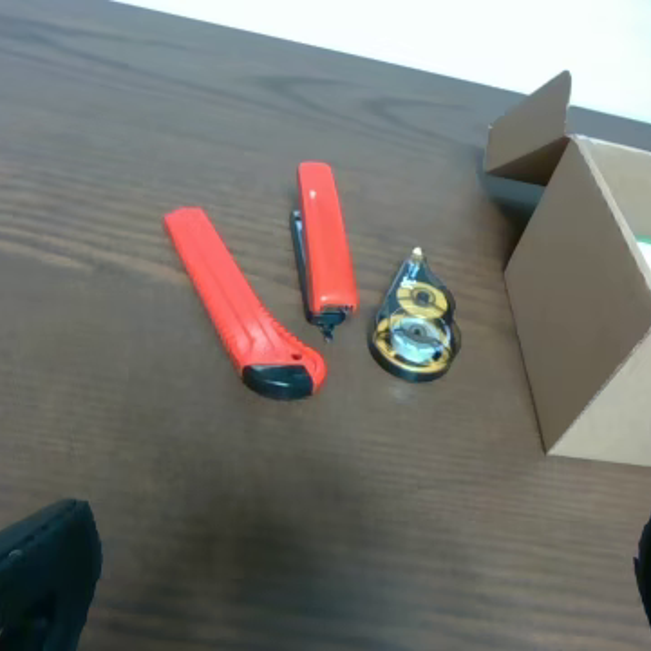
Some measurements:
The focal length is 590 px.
the red utility knife located at (281, 369) approach-axis distance ahead of gripper = 6.2 inches
the red utility knife located at (281, 369) left-right offset relative to the gripper = Left: 1.5 inches
